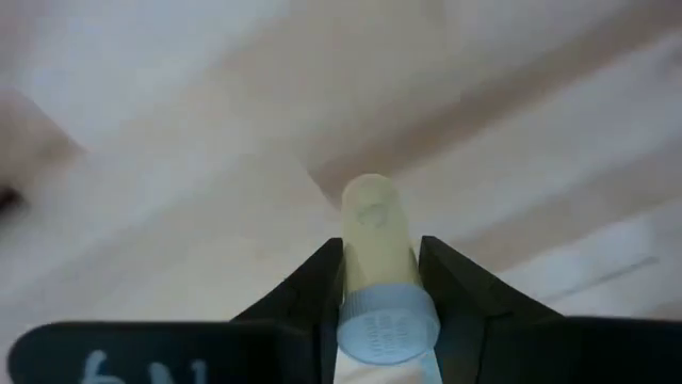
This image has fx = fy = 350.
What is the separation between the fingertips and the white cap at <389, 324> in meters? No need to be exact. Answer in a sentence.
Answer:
Measured from the fingertips, the white cap at <389, 324> is 0.03m away.
